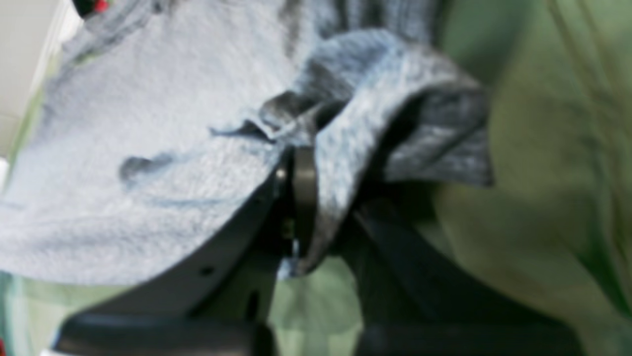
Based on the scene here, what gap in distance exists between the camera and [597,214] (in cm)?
11.0

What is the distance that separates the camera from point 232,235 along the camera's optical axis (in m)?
0.071

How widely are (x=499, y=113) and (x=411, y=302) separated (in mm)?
123

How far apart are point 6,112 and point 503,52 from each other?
0.862m

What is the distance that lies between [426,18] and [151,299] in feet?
0.626

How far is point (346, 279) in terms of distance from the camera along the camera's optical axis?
0.501 feet

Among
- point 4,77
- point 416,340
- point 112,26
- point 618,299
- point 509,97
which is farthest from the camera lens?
point 4,77

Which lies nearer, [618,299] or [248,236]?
[248,236]

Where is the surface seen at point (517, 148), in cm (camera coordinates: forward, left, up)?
(12.7, -9.5, 1.4)

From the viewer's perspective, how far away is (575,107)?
120 millimetres

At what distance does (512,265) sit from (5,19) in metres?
0.941

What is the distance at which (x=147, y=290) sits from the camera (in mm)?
52

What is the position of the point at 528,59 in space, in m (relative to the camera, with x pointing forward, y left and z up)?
(0.133, -0.105, 0.059)

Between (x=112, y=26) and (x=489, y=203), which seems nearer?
(x=489, y=203)

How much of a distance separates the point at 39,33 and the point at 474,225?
2.880 feet

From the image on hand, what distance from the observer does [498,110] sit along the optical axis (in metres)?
0.134

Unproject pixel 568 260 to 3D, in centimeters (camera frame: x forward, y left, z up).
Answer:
(11.1, -10.4, -3.4)

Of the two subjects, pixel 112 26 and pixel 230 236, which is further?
pixel 112 26

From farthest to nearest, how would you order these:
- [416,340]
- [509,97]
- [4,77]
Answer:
[4,77] → [509,97] → [416,340]

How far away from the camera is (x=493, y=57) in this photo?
0.141 meters

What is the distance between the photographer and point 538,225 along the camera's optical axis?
0.117m

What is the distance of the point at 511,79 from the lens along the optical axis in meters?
0.135

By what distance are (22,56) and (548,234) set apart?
90.3 cm
